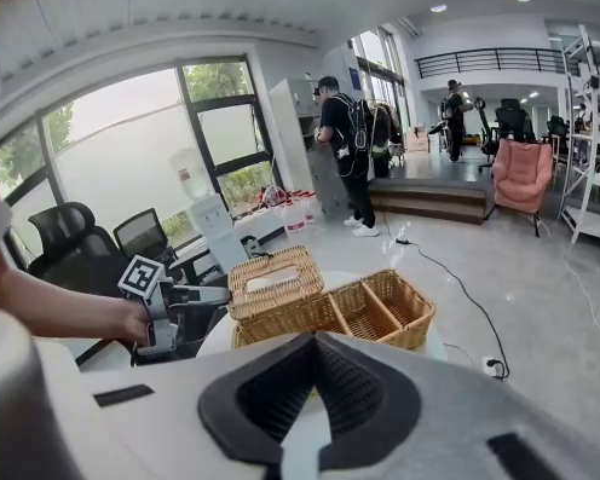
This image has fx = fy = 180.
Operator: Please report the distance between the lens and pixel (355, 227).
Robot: Approximately 207cm.
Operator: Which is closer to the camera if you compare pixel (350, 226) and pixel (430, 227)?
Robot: Pixel (430, 227).
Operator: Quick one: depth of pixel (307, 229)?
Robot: Approximately 216cm.
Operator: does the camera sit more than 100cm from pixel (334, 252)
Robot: Yes.
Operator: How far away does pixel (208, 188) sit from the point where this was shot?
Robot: Approximately 171cm.
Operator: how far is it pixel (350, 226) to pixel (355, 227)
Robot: Approximately 8cm.
